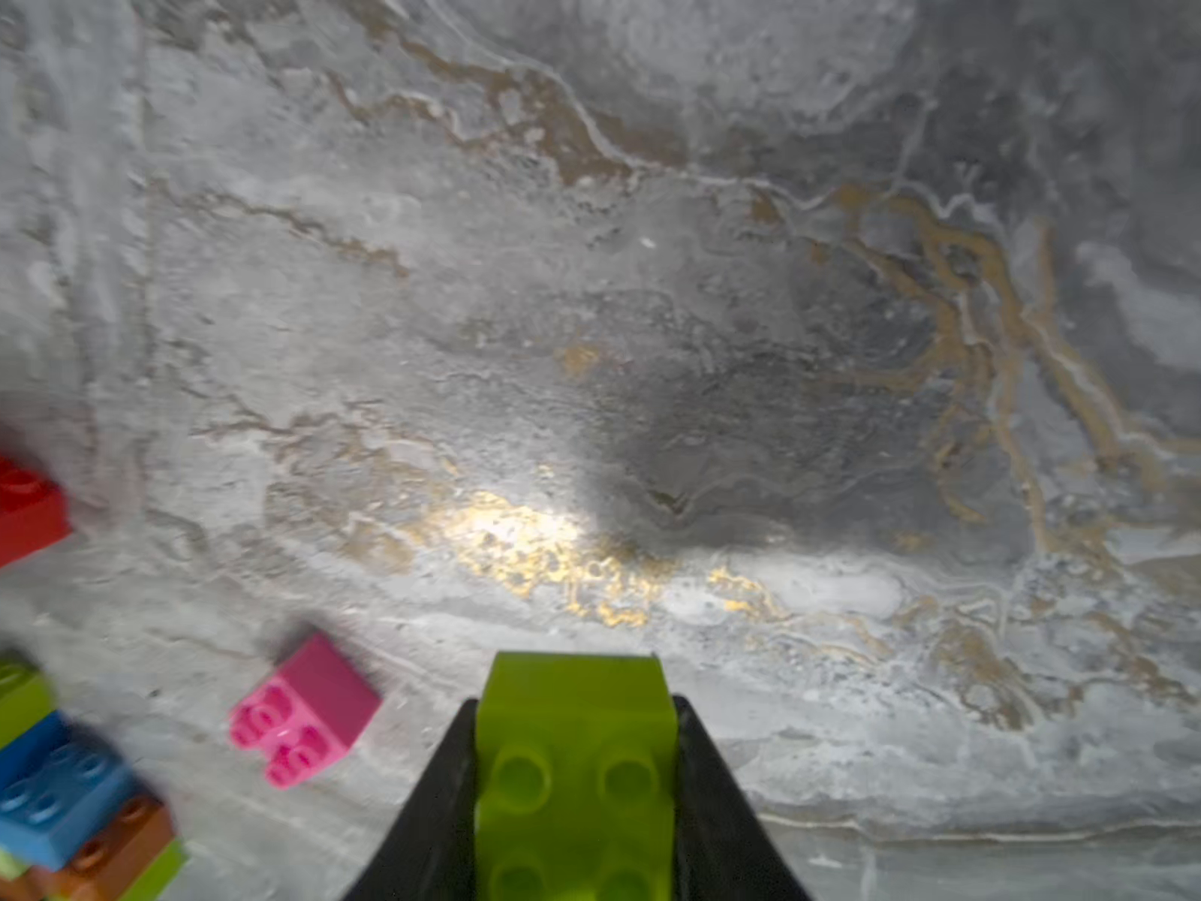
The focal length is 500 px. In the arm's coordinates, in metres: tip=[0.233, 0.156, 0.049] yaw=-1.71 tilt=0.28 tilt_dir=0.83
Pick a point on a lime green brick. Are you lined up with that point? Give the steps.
Lime green brick: at (575, 748)
Going straight down, the gripper lands at: (582, 728)
Gap right in the image ≈ 0.001 m
Gap up in the image ≈ 0.011 m, after correcting for the viewing angle (in raw pixels, the point is below the landing spot)
Image right, in the arm's axes = (cos(yaw), sin(yaw)) = (cos(-1.71), sin(-1.71)) = (-0.139, -0.990)
Image up, in the arm's axes = (-sin(yaw), cos(yaw)) = (0.990, -0.139)
Move = gap right * image right + gap up * image up = 0.001 * (-0.139, -0.990) + 0.011 * (0.990, -0.139) = (0.011, -0.003) m
Goal = tip + move = (0.233, 0.156) + (0.011, -0.003) = (0.244, 0.153) m
Length of the move = sqrt(0.011^2 + (-0.003)^2) = 0.011 m
Lined up (within 0.02 m)? 0.011 < 0.02, so yes
